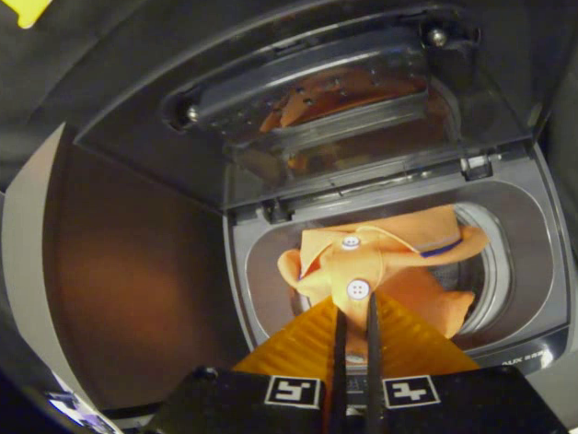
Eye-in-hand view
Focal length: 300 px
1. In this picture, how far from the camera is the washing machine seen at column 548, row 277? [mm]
191
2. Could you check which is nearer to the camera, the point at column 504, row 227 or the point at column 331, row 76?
point at column 331, row 76
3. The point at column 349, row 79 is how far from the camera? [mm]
138
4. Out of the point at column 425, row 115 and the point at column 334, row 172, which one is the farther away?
point at column 334, row 172
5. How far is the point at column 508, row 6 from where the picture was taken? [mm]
79
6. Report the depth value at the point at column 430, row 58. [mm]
127
